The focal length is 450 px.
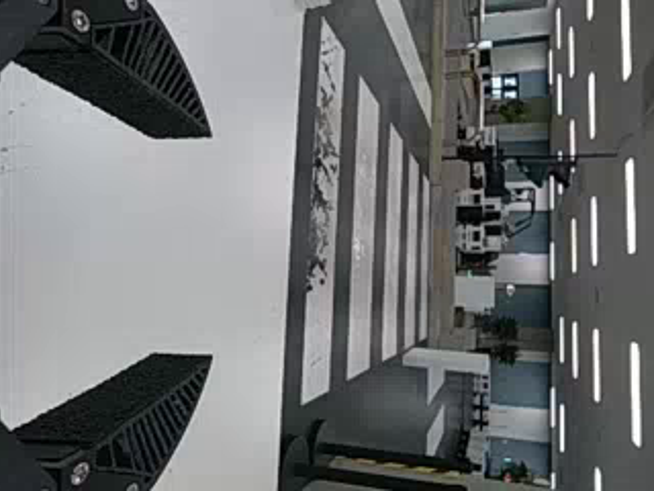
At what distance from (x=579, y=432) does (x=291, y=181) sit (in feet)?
33.822

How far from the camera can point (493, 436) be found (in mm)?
12888

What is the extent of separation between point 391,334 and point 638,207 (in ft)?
12.001

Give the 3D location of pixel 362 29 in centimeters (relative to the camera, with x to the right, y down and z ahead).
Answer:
(27.7, -165.8, 337.9)

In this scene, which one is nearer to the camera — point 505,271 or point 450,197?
point 450,197

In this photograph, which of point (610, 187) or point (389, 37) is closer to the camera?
point (389, 37)

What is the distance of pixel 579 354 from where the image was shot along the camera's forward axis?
28.551 feet

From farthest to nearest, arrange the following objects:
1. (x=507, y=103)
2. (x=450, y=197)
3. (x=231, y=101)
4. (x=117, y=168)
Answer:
1. (x=507, y=103)
2. (x=450, y=197)
3. (x=231, y=101)
4. (x=117, y=168)

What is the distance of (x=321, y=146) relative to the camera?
2.656 metres

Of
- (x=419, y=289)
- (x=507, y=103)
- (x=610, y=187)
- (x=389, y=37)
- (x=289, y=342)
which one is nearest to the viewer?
(x=289, y=342)

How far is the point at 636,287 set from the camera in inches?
206.04

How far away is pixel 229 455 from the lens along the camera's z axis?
504 mm

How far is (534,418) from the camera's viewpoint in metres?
12.565

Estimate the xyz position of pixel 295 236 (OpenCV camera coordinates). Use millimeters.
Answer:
(-160, -48, 2336)

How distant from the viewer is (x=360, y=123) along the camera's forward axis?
3353 mm

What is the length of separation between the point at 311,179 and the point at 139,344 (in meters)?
2.197

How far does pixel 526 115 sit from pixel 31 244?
13947 millimetres

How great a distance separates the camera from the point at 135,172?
0.383 meters

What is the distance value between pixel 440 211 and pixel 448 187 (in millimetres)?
420

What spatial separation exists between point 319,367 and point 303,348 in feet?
0.948

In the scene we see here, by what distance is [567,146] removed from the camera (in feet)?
33.683

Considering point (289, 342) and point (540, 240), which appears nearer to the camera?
point (289, 342)

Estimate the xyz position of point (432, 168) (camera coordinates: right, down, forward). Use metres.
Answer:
(1.536, -1.117, 6.355)
